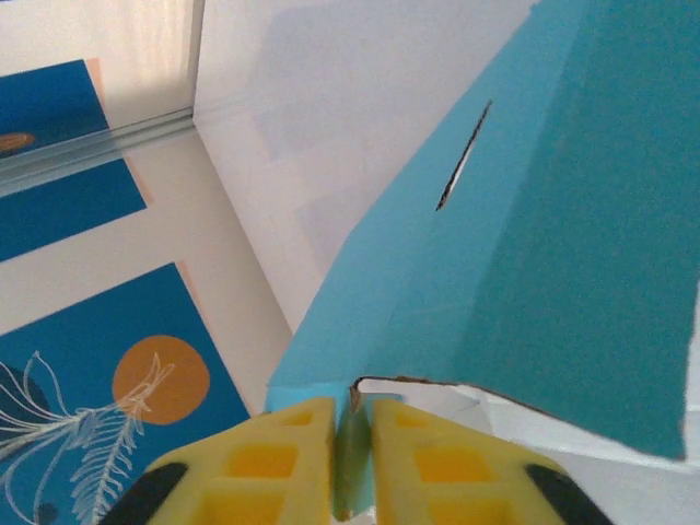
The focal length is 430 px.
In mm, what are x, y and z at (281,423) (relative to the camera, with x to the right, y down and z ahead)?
(-12, 29, 77)

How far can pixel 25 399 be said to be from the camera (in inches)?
27.28

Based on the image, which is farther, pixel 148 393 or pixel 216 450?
pixel 148 393

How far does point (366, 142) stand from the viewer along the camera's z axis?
287 millimetres

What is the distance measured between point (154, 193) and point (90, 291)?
205 millimetres

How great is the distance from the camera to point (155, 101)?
69.7 centimetres

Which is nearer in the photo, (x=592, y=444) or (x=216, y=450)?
(x=216, y=450)

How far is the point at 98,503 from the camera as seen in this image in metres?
0.724

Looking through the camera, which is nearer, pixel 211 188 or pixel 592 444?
pixel 592 444

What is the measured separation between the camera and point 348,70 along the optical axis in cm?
27.1

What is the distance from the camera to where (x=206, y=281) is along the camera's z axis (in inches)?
31.94

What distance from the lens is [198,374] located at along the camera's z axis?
798mm

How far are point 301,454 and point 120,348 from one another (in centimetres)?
79.6

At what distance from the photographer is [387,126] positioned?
260 mm

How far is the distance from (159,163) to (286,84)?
52.4 cm

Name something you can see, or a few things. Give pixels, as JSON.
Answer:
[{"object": "blue paper box", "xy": [525, 219]}]

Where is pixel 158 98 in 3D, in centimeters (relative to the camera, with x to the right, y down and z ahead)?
(-31.0, -26.7, 69.6)

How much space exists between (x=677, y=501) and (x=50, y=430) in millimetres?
838
